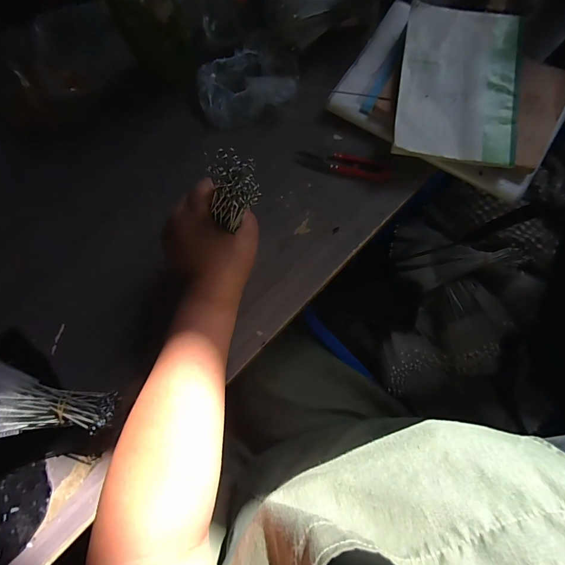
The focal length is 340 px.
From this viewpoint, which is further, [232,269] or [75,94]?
[75,94]

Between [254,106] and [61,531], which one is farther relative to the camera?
[254,106]

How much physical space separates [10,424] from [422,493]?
37.9 cm

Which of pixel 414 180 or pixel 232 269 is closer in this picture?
pixel 232 269

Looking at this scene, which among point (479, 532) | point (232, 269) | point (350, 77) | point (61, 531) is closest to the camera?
point (479, 532)

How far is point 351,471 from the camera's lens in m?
0.221

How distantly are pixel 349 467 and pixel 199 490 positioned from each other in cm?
11.8

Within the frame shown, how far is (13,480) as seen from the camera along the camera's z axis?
1.239 feet

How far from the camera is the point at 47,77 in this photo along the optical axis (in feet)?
1.441

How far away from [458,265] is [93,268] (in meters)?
0.504

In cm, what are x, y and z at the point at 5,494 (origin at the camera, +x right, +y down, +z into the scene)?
(-29.3, 22.6, 37.4)

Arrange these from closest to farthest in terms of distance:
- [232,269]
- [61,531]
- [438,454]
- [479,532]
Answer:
1. [479,532]
2. [438,454]
3. [232,269]
4. [61,531]

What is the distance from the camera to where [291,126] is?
44.8cm

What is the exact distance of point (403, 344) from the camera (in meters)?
0.464

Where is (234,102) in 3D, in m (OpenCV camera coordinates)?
(-0.060, -0.232, 0.455)

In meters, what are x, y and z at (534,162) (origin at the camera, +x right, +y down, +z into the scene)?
(0.284, -0.135, 0.378)

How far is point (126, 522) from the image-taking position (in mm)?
237

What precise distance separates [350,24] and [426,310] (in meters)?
0.418

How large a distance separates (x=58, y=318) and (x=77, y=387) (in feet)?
0.280

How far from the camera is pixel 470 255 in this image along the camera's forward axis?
500mm

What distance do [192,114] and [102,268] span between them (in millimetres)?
233

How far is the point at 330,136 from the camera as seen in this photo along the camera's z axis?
443mm

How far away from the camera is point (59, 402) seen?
0.354 metres
